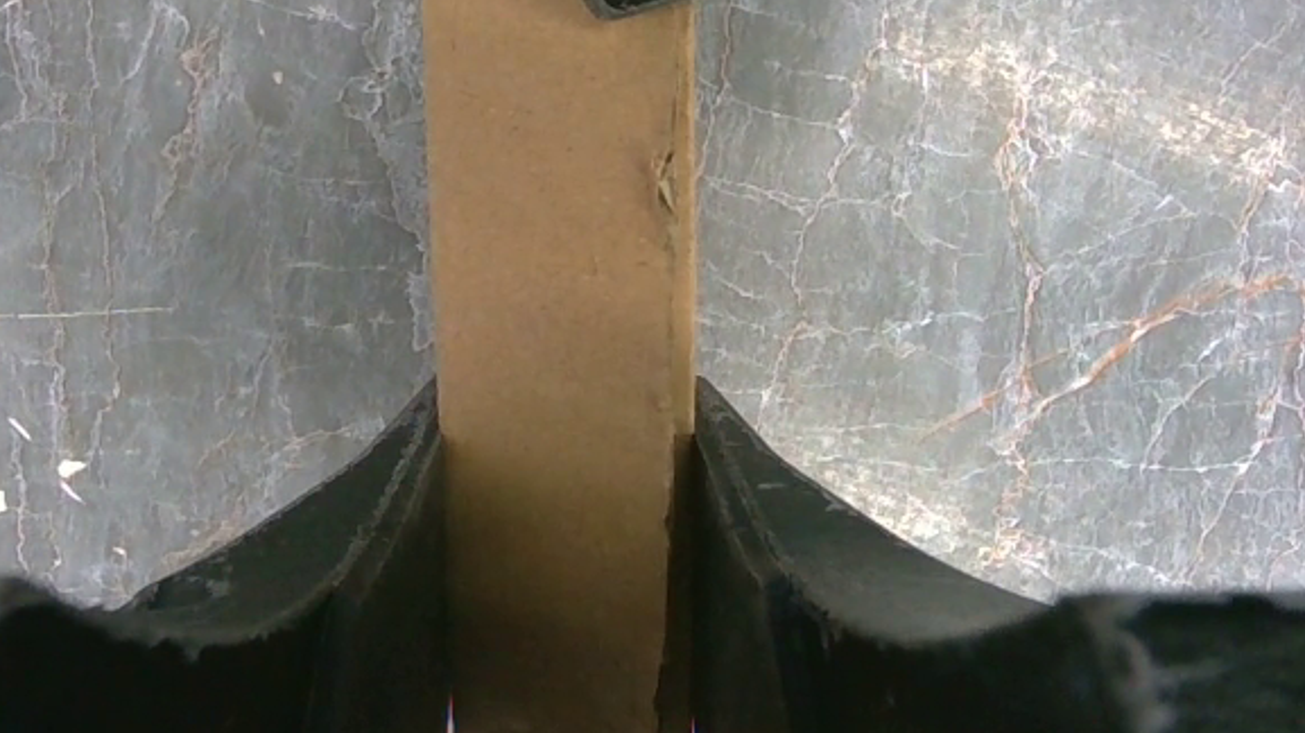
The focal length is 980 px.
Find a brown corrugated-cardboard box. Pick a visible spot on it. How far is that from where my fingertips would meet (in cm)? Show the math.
Where the fingertips would meet: at (570, 397), depth: about 14.9 cm
Brown corrugated-cardboard box: at (557, 84), depth: about 10.4 cm
Forward = object depth - fingertip depth = 10.4 - 14.9 = -4.5 cm
Right of the fingertips: about -0.1 cm
Down from the fingertips: about -3.9 cm
Straight-line distance = sqrt(forward^2 + right^2 + down^2) = sqrt((-4.5)^2 + (-0.1)^2 + (-3.9)^2) = 6.0 cm
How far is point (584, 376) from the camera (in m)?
0.11
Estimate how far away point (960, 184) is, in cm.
23.5
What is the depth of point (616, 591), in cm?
10.9
